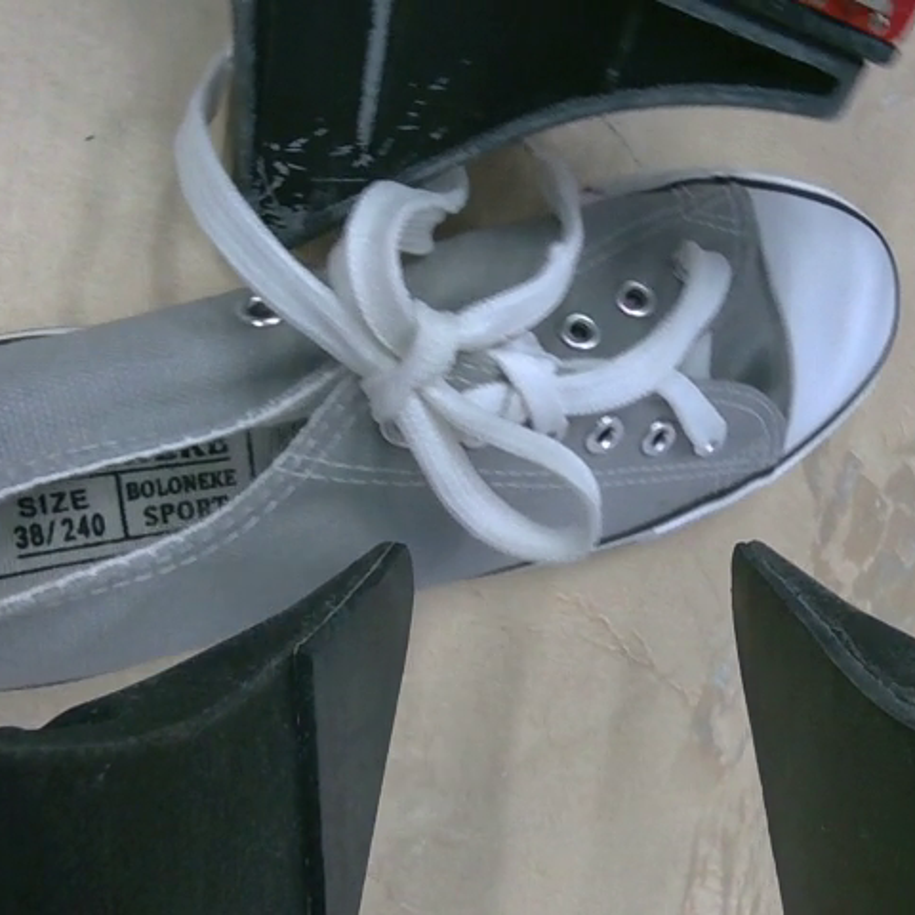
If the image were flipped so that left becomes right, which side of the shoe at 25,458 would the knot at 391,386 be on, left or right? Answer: Left.
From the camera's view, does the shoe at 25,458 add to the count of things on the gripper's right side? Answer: No.
